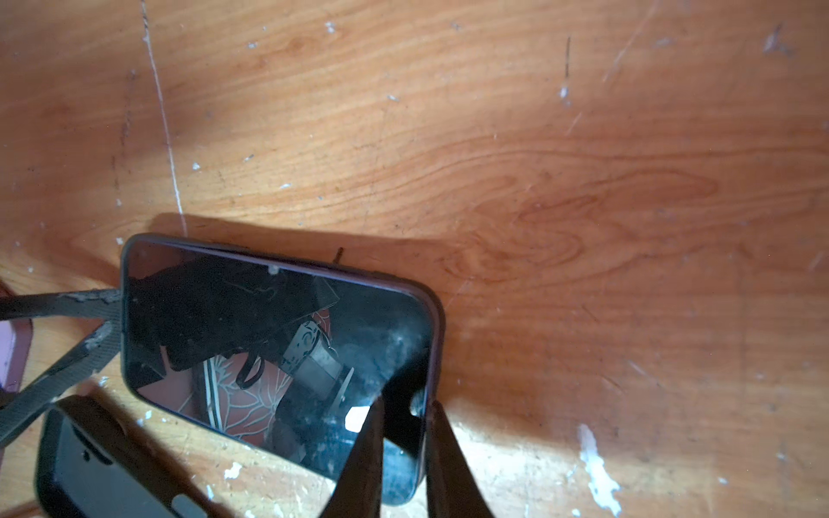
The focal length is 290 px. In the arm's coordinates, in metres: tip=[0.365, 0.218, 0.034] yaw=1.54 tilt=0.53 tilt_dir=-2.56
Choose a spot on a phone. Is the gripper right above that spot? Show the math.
Phone: pixel (266, 348)
Going straight down, the gripper lands at: (406, 407)
Gap right in the picture ≈ -0.057 m
Gap up in the picture ≈ 0.013 m
Picture right, in the arm's axes = (cos(yaw), sin(yaw)) = (cos(1.54), sin(1.54)) = (0.031, 1.000)
Picture up, in the arm's axes = (-sin(yaw), cos(yaw)) = (-1.000, 0.031)
Move = gap right × picture right + gap up × picture up = -0.057 × (0.031, 1.000) + 0.013 × (-1.000, 0.031) = (-0.015, -0.057) m
Target = tip + move = (0.365, 0.218) + (-0.015, -0.057) = (0.350, 0.161) m
Distance to move = √((-0.015)² + (-0.057)²) = 0.059 m
Lined up (within 0.02 m)? 0.059 ≥ 0.02, so no
